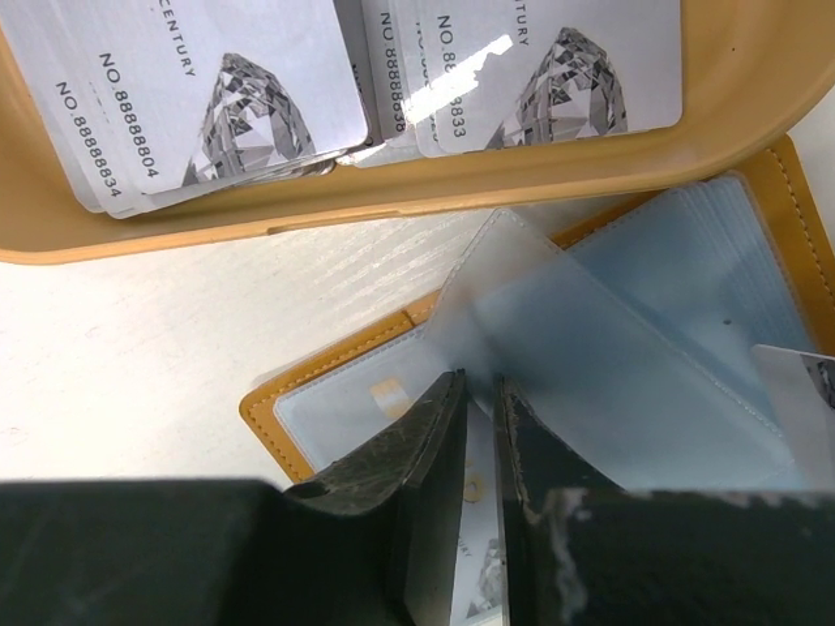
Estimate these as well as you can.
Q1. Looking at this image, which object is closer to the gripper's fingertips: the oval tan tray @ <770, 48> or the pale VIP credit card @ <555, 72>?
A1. The pale VIP credit card

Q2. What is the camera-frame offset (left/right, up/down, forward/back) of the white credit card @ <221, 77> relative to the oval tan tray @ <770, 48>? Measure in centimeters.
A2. 11.2 cm to the left; 0.6 cm down; 0.0 cm forward

